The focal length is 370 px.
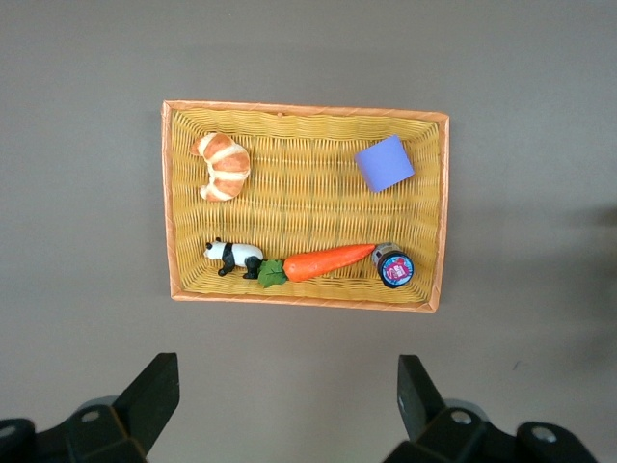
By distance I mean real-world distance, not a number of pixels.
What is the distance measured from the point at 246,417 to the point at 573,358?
1.841 ft

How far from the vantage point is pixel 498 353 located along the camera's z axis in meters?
0.62

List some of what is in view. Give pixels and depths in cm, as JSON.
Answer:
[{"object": "small jar", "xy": [394, 267], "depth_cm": 50.7}]

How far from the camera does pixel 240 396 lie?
63.4cm

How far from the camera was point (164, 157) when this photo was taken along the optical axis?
1.712 feet

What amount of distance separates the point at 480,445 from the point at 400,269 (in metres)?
0.42

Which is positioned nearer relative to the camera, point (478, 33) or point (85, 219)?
point (478, 33)

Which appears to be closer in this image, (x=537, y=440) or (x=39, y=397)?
(x=537, y=440)

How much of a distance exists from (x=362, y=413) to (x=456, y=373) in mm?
172

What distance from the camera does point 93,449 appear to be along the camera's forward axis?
3.51 inches

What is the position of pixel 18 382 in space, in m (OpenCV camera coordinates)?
(-0.499, 0.250, 0.632)

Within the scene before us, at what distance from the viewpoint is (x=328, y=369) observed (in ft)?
2.05

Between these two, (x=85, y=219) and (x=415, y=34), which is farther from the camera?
(x=85, y=219)

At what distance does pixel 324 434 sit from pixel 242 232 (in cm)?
37.6

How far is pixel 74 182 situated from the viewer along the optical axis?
58.4 cm

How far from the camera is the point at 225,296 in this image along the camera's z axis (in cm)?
54.8

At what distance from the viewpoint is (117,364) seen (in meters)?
0.63

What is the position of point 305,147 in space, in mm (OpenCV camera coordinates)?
(-10, -135, 572)
